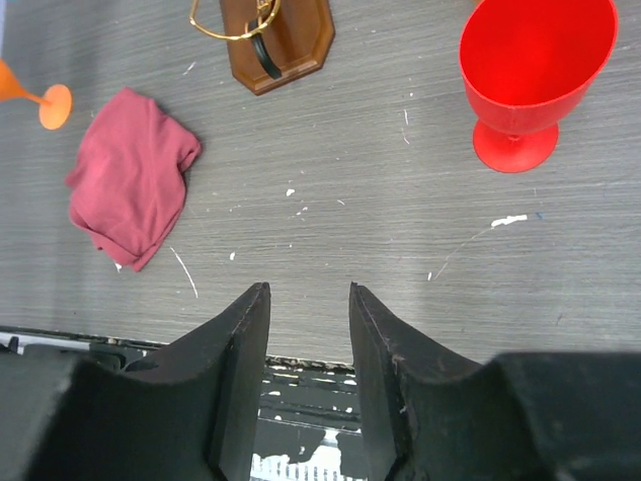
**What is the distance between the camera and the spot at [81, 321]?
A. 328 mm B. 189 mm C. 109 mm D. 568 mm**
D

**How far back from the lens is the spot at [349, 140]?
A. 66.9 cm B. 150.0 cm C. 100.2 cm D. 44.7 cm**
D

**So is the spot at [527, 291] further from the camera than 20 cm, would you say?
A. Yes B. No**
A

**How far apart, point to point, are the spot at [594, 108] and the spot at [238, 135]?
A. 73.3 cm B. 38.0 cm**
B

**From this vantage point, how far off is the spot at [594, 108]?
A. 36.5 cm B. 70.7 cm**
A

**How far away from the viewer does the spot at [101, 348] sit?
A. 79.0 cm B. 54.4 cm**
B

